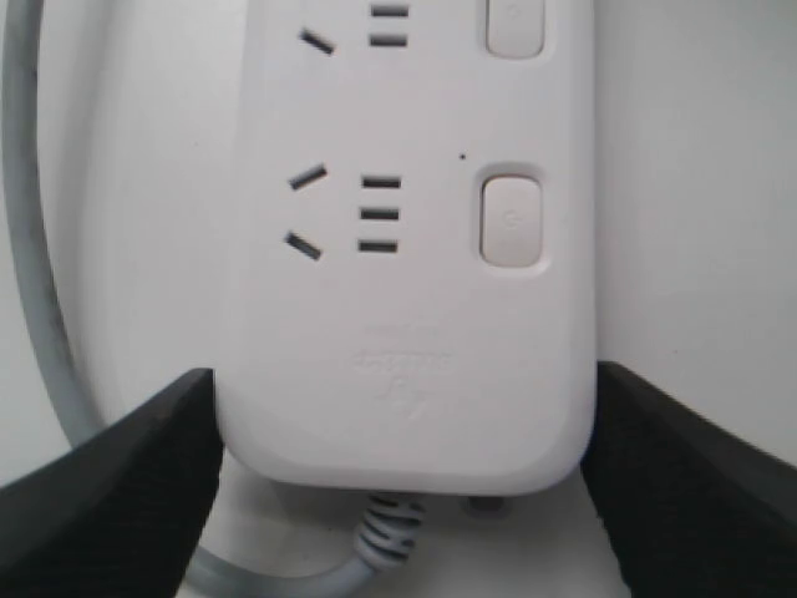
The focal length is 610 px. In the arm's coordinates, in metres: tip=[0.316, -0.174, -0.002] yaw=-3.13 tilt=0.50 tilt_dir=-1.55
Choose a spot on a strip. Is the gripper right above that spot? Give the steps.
Strip: at (412, 312)
Spot straight below the gripper: (404, 434)
Error right in the image ≈ 0.001 m
Error up in the image ≈ 0.023 m
Image right, in the arm's axes = (cos(yaw), sin(yaw)) = (cos(-3.13), sin(-3.13)) = (-1.000, -0.012)
Image up, in the arm's axes = (-sin(yaw), cos(yaw)) = (0.012, -1.000)
Move = error right × image right + error up × image up = 0.001 × (-1.000, -0.012) + 0.023 × (0.012, -1.000) = (-0.001, -0.023) m
New position = tip + move = (0.316, -0.174) + (-0.001, -0.023) = (0.315, -0.197) m
Distance to move = √((-0.001)² + (-0.023)²) = 0.023 m
Lined up (within 0.02 m)? 0.023 ≥ 0.02, so no
